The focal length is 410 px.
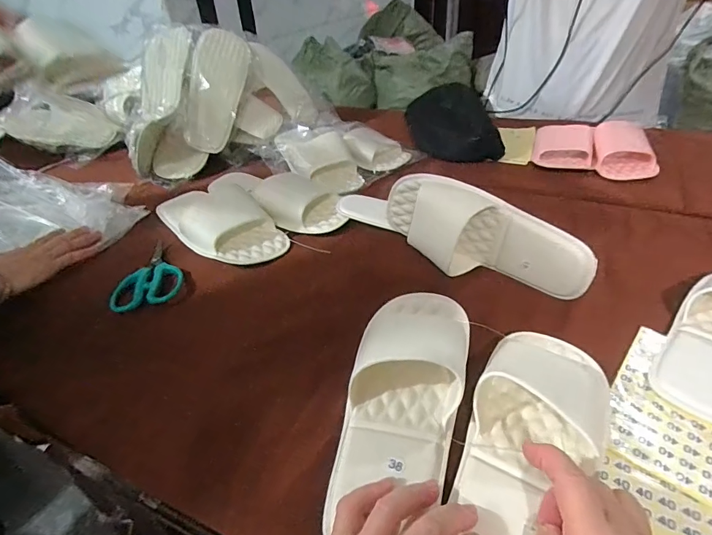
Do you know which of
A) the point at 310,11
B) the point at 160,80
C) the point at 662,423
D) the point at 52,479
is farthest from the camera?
the point at 310,11

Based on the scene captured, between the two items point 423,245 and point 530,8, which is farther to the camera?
point 530,8

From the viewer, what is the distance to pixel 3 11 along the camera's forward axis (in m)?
0.494

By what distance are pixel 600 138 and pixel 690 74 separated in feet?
6.626

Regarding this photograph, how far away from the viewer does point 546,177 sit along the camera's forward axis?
28.03 inches

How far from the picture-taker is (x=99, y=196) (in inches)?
26.07

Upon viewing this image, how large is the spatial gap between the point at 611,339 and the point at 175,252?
1.771 feet

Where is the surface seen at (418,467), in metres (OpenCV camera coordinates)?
(0.046, 0.147, 0.303)

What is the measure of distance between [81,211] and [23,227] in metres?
0.097

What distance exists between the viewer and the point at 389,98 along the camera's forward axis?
6.233 ft

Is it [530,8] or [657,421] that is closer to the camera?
[657,421]

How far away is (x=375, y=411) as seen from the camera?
34.2cm

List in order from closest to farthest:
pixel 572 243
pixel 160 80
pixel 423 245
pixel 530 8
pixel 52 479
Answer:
pixel 572 243 → pixel 423 245 → pixel 160 80 → pixel 530 8 → pixel 52 479

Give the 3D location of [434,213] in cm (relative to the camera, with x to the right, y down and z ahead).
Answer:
(9.0, -6.2, 47.1)

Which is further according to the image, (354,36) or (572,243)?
(354,36)

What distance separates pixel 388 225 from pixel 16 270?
0.476 meters

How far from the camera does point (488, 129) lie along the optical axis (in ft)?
2.457

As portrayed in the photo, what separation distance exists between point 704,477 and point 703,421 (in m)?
0.050

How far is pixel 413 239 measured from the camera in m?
0.515

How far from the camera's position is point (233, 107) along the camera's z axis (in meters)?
0.788

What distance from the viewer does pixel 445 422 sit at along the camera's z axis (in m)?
0.329

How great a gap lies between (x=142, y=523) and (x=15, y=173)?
2.224 ft

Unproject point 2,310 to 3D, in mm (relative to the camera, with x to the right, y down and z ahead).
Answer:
(-422, 52, 494)
